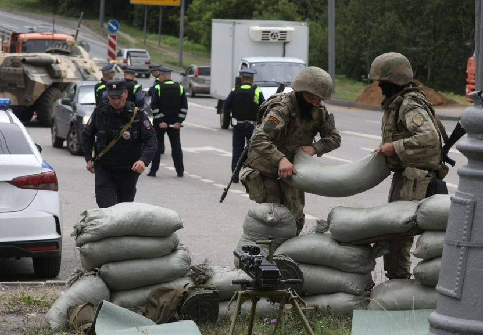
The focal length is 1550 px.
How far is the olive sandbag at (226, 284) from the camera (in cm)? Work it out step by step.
Endpoints: (220, 300), (247, 275)
Real span ≈ 25.1 cm
Apparent span = √((247 - 220)² + (300 - 275)²) = 37 px
Distance from the camera = focal length · real span / apparent span = 1550 · 25.1 / 37 = 1051.5 cm
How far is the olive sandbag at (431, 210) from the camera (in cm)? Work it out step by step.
Endpoints: (434, 195), (434, 230)
Real span ≈ 22.2 cm
Apparent span = 230 - 195 = 35 px
Distance from the camera = focal length · real span / apparent span = 1550 · 22.2 / 35 = 983.1 cm
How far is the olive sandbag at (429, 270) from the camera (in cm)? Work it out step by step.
Endpoints: (434, 258), (434, 286)
Real span ≈ 18.0 cm
Apparent span = 286 - 258 = 28 px
Distance from the camera = focal length · real span / apparent span = 1550 · 18.0 / 28 = 996.4 cm
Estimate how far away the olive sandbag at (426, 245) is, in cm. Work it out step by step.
Endpoints: (411, 251), (442, 251)
Real span ≈ 19.9 cm
Apparent span = 442 - 411 = 31 px
Distance from the camera = focal length · real span / apparent span = 1550 · 19.9 / 31 = 995.0 cm
